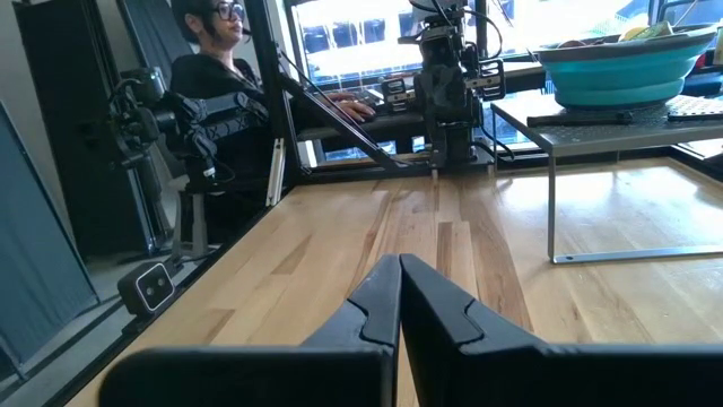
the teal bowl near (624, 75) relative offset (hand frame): 27.5 cm to the right, 4.8 cm up, 33.8 cm forward
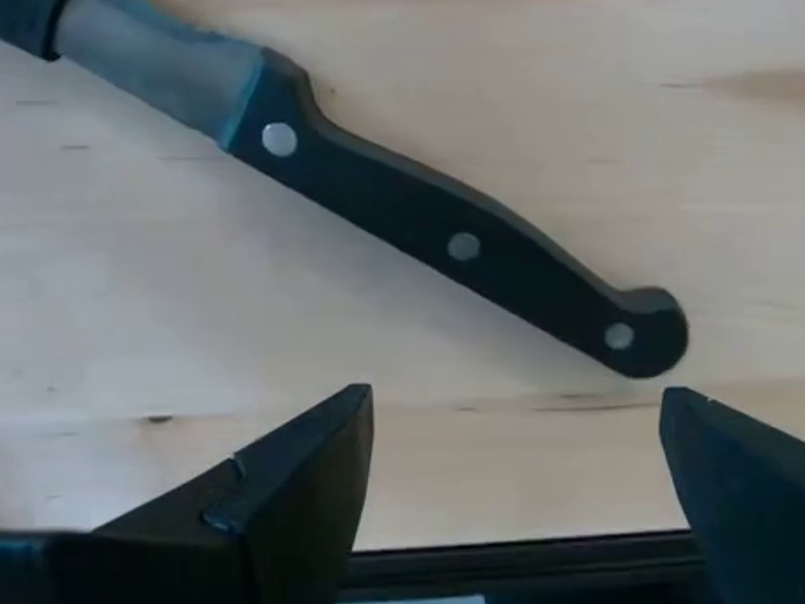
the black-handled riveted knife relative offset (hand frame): 5.4 cm to the left, 6.0 cm up, 1.2 cm forward
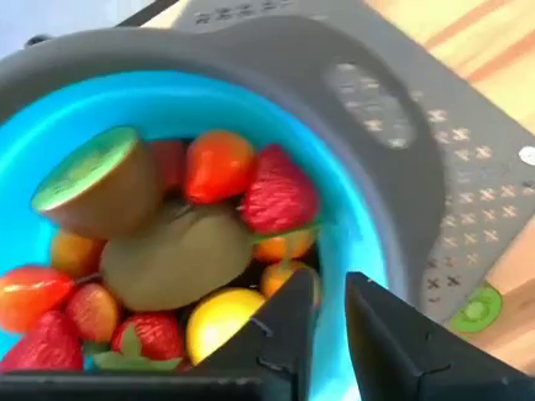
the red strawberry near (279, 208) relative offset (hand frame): 1.5 cm to the left, 0.4 cm up, 6.6 cm forward
